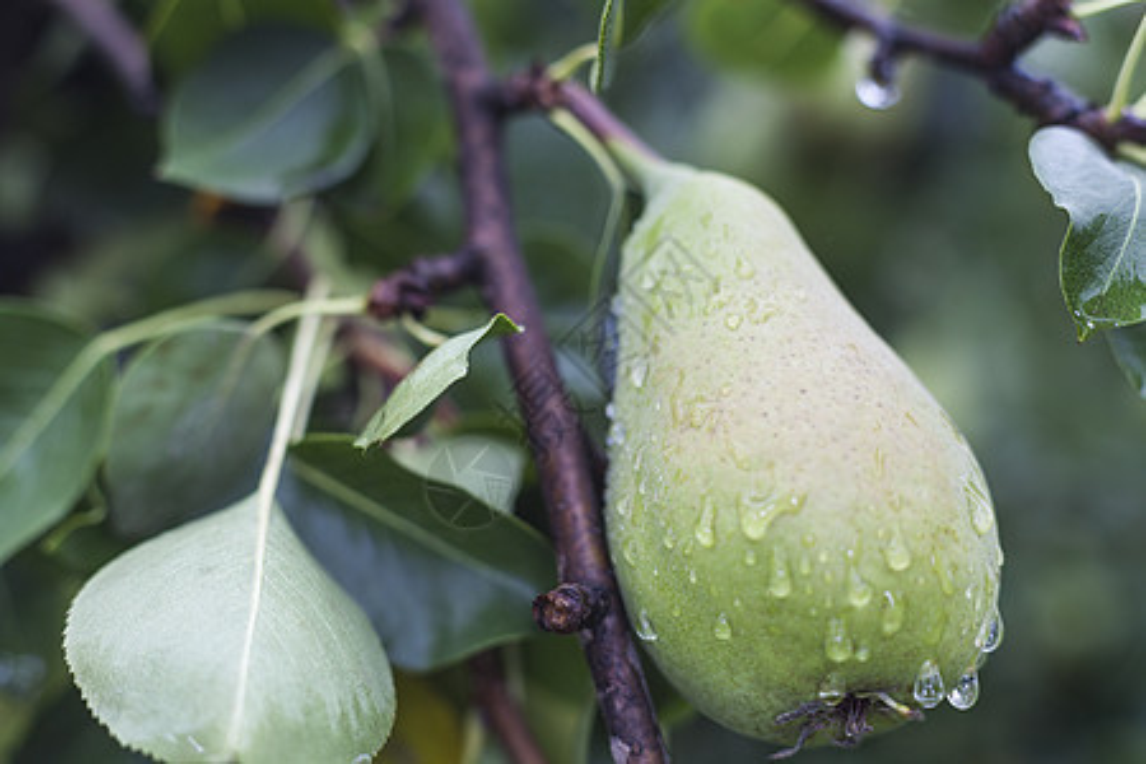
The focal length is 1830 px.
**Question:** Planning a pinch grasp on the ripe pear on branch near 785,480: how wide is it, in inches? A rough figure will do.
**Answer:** 2 inches

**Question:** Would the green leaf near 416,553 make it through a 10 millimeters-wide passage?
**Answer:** no

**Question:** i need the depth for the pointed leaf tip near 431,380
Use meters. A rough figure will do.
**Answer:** 0.29 meters

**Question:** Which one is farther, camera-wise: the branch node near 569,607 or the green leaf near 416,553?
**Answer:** the green leaf

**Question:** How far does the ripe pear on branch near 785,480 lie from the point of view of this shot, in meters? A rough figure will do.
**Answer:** 0.28 meters

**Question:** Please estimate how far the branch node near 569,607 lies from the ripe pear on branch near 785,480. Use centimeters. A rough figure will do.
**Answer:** 4 centimeters

